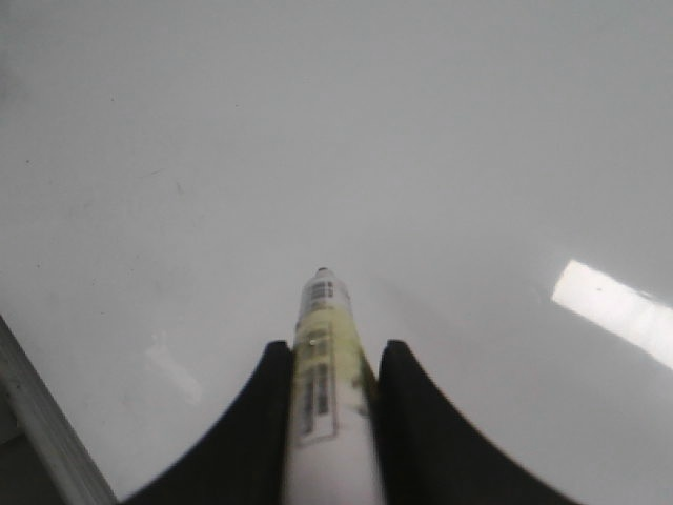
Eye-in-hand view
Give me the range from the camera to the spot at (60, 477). 24.9 cm
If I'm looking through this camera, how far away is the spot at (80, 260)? 31.1 cm
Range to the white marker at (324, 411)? 8.4 cm
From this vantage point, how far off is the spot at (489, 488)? 6.2 cm
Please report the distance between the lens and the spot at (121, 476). 25.1 cm
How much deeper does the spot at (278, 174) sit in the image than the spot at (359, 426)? 21.3 cm
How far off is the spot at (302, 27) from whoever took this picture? 33.3 cm
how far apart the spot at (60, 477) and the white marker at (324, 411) 22.8 cm
